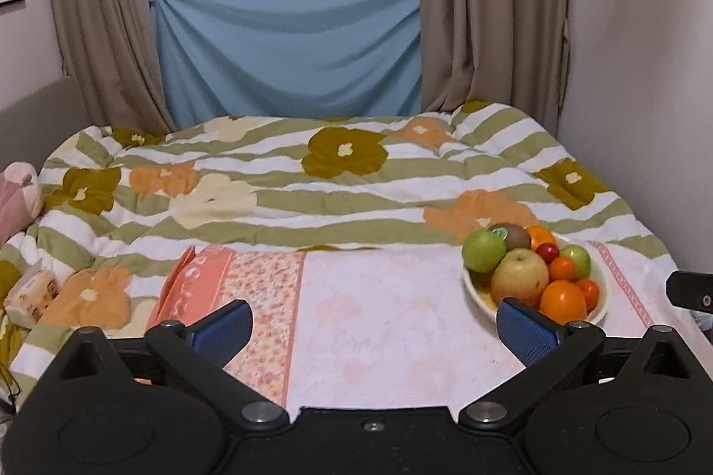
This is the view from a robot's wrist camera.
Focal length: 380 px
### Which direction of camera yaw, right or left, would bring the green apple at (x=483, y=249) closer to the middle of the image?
Right.

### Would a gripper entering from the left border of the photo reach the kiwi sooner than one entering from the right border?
No.

